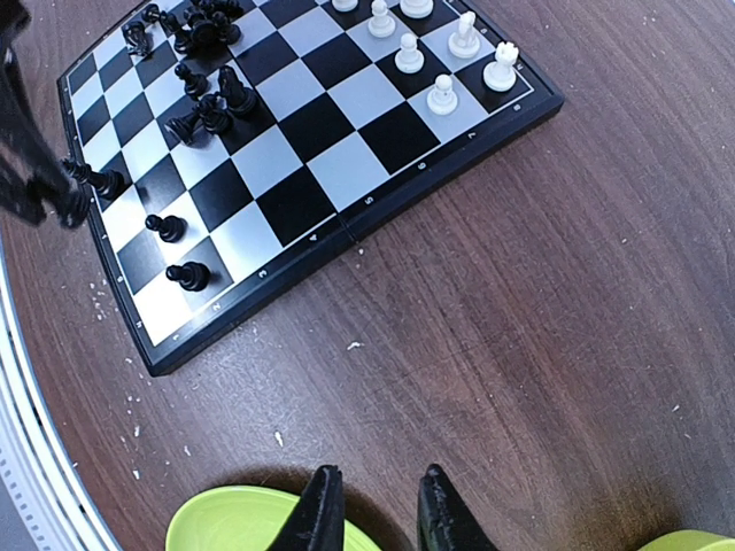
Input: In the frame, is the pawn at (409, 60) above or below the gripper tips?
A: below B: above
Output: B
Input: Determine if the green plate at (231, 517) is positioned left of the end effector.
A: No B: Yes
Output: B
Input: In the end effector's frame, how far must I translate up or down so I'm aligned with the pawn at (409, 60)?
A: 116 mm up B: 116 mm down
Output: A
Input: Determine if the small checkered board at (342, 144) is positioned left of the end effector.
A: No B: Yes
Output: B
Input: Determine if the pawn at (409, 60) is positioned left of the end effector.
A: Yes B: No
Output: B
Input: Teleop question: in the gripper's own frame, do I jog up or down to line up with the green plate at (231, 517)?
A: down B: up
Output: A
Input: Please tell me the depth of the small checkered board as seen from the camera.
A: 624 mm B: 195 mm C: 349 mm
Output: B
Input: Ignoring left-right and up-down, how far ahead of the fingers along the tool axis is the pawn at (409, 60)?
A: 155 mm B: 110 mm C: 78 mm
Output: A
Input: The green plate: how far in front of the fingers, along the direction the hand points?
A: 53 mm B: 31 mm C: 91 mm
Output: A
